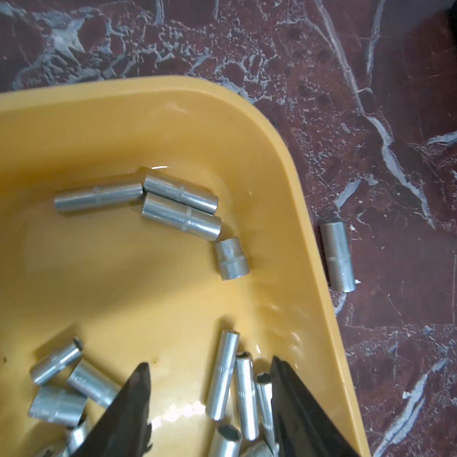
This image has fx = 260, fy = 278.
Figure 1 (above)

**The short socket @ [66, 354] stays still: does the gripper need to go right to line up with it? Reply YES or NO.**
NO

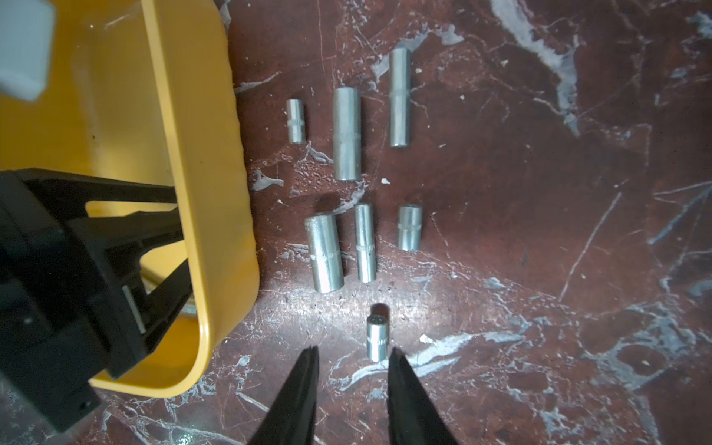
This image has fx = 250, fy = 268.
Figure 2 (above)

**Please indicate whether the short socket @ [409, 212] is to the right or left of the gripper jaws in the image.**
Right

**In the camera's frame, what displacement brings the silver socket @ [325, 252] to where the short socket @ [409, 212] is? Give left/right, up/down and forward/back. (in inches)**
Right by 2.0 inches; up by 0.9 inches; back by 0.5 inches

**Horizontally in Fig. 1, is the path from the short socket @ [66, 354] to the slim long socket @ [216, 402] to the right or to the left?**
Right

